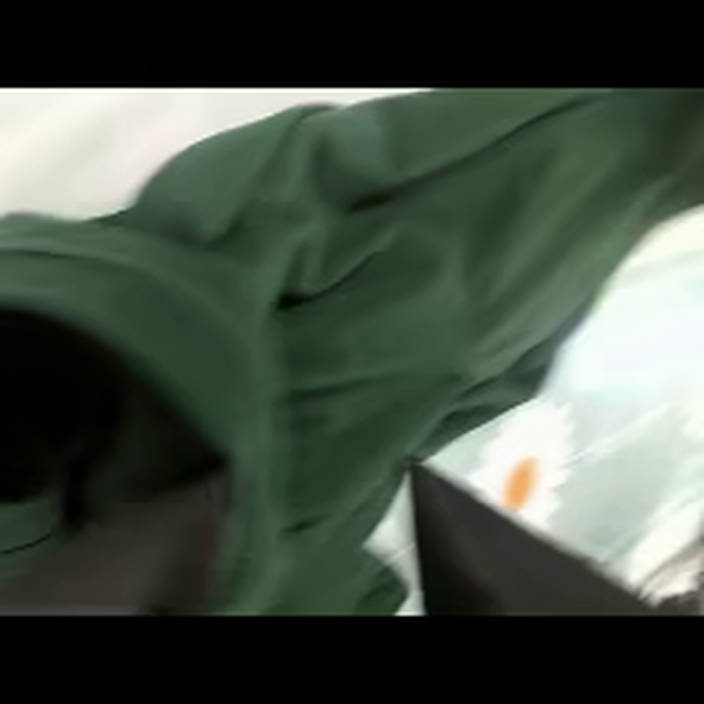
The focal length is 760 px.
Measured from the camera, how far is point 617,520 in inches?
23.86

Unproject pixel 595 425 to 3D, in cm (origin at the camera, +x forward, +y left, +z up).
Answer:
(54.5, -19.3, -4.5)

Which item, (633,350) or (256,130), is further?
(633,350)

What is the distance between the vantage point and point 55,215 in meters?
0.251

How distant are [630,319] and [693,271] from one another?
0.300 feet

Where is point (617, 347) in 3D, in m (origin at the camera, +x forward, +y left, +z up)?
(0.536, -0.206, 0.012)

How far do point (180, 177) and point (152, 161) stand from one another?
11 millimetres

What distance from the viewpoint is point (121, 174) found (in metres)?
0.263

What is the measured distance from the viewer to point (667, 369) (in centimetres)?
60.2

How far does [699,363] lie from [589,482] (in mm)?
170

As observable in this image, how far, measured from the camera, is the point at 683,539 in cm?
71.6

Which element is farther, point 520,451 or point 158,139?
point 520,451

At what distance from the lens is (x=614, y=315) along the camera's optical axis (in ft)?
1.709

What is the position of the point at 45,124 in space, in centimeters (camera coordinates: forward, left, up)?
(24.2, 9.1, 7.7)

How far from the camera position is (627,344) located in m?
0.544

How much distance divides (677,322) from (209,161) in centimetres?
44.8

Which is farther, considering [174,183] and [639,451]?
[639,451]

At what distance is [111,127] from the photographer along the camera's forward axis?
25.6cm

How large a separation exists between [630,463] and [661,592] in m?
0.190

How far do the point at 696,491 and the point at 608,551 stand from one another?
6.09 inches

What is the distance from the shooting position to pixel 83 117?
0.249 metres
